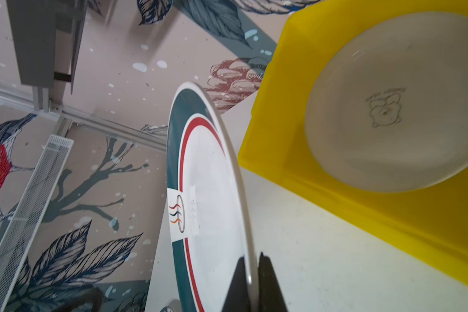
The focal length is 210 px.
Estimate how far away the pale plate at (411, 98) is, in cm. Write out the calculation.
Actual span: about 18.4 cm
Opposite edges: (374, 26), (445, 179)
Span in the image = sqrt((445 - 374)^2 + (179 - 26)^2) = 169 px
Depth = focal length * actual span / span in the image = 210 * 18.4 / 169 = 22.9 cm
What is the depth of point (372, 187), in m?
0.221
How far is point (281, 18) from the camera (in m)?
0.389
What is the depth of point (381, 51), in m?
0.263
